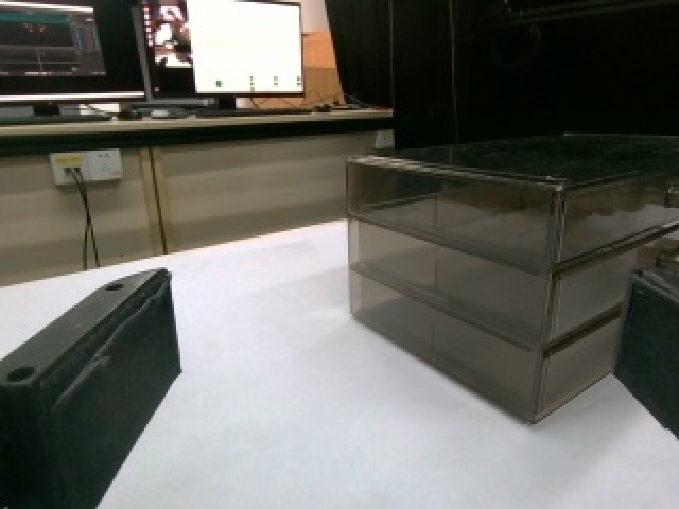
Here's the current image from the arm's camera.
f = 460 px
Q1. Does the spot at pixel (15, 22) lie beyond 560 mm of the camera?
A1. yes

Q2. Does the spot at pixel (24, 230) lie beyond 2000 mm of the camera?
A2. no

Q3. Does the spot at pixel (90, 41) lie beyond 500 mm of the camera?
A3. yes

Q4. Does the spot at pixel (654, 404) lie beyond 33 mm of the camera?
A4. yes

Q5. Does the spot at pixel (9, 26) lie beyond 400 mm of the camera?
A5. yes

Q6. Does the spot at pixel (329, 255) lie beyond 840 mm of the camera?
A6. no

